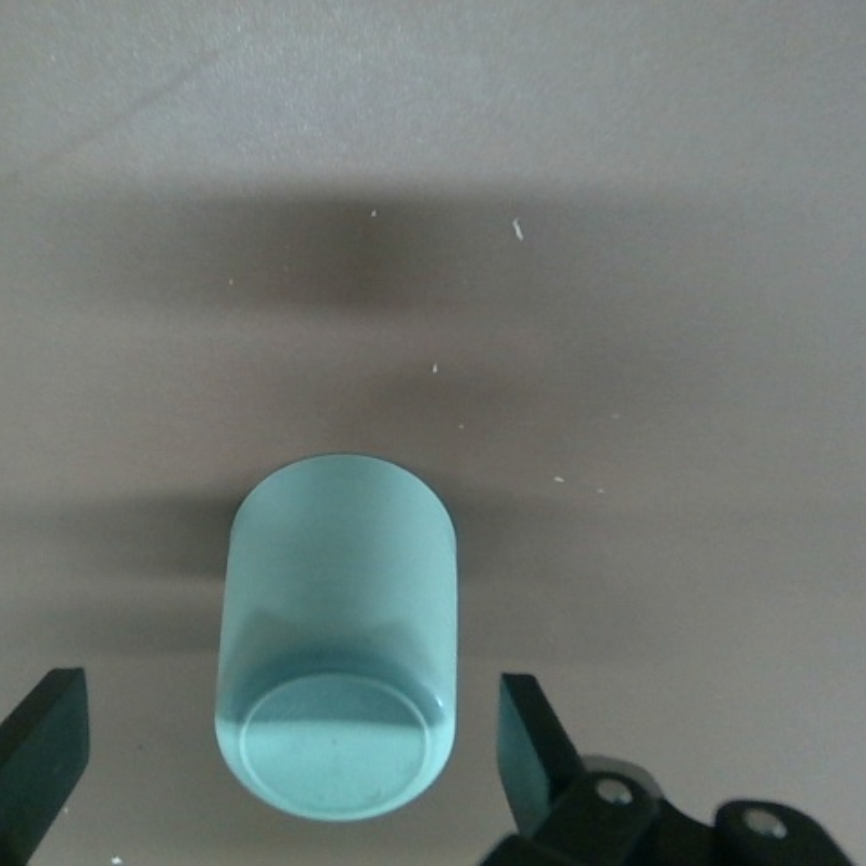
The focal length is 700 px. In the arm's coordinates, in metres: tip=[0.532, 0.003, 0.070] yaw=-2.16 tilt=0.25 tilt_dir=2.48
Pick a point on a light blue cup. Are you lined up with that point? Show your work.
Light blue cup: at (336, 648)
Going straight down, the gripper lands at: (301, 689)
Offset right in the picture ≈ 0.008 m
Offset up in the picture ≈ 0.017 m
Picture right, in the arm's axes = (cos(yaw), sin(yaw)) = (cos(-2.16), sin(-2.16)) = (-0.556, -0.831)
Picture up, in the arm's axes = (-sin(yaw), cos(yaw)) = (0.831, -0.556)
Move = offset right * picture right + offset up * picture up = 0.008 * (-0.556, -0.831) + 0.017 * (0.831, -0.556) = (0.010, -0.016) m
Target = tip + move = (0.532, 0.003) + (0.010, -0.016) = (0.542, -0.013) m
Distance to move = sqrt(0.010^2 + (-0.016)^2) = 0.019 m
Lined up (within 0.02 m)? 0.019 < 0.02, so yes
